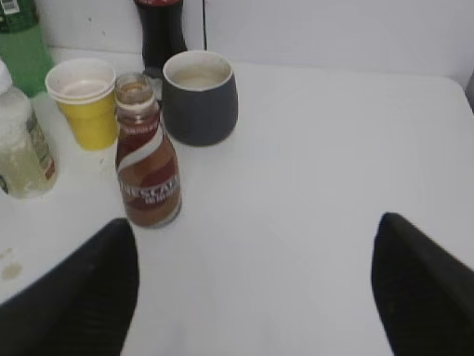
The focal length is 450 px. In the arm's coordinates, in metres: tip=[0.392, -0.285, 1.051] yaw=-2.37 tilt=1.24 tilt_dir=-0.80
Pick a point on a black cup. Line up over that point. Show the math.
Black cup: at (200, 97)
Spot straight below the gripper: below the picture
Offset right in the picture ≈ -0.052 m
Offset up in the picture ≈ 0.322 m
Picture right, in the arm's axes = (cos(yaw), sin(yaw)) = (cos(-2.37), sin(-2.37)) = (-0.717, -0.697)
Picture up, in the arm's axes = (-sin(yaw), cos(yaw)) = (0.697, -0.717)
Move = offset right * picture right + offset up * picture up = -0.052 * (-0.717, -0.697) + 0.322 * (0.697, -0.717) = (0.262, -0.195) m
Goal = tip + move = (0.392, -0.285) + (0.262, -0.195) = (0.654, -0.480) m
Length of the move = sqrt(0.262^2 + (-0.195)^2) = 0.327 m
Lined up before the move (within 0.02 m)? 0.327 >= 0.02, so no
